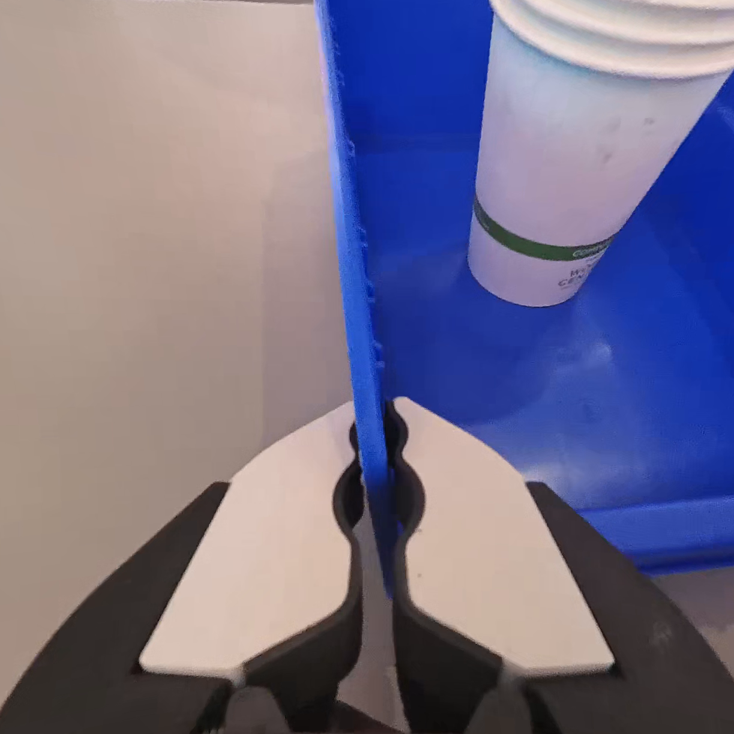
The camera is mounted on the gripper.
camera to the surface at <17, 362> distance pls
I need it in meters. 0.232m
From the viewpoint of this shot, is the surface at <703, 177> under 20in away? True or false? true
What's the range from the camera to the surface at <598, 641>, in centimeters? 6.0cm
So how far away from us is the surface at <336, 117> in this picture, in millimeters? 159mm
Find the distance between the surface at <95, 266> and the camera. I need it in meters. 0.269m
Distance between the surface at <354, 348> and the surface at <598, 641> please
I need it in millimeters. 77mm
